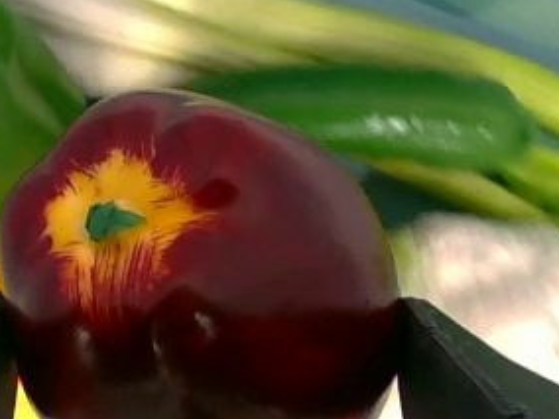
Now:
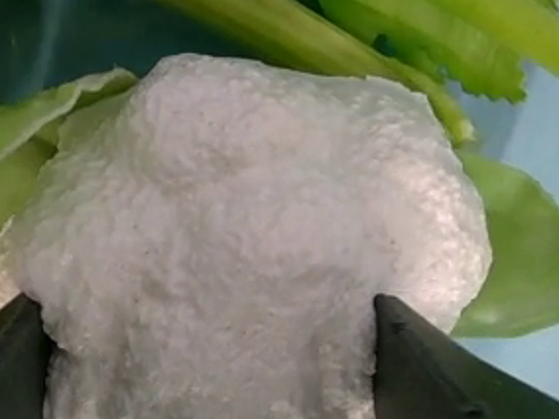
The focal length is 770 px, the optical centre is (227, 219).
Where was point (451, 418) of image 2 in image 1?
on the gripper
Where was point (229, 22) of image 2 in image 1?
[461, 196]
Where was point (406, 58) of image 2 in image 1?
out of view
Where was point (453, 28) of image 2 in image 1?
out of view
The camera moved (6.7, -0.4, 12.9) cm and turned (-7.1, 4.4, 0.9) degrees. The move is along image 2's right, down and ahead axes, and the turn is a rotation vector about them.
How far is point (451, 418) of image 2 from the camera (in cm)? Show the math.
Same point in image 1: it moves with the camera, so can't triangulate
Depth by eye ≈ 9.6 cm
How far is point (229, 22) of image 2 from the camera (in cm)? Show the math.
Same point in image 1: (461, 196)
Lens distortion: small
Without the rotation = (461, 196) rotated by (7.1, -4.4, -0.9) degrees = (399, 98)
Shift in x = 399 - 229 = 170 px
Pixels from centre = 399 - 227 = 172 px
Depth = (focal length × move right - pixels from centre × move ahead) / shift = (770 × 6.7 - 172 × 12.9) / 170 = (5159 - 2218.8) / 170 = 2940.2 / 170 = 17.3 cm
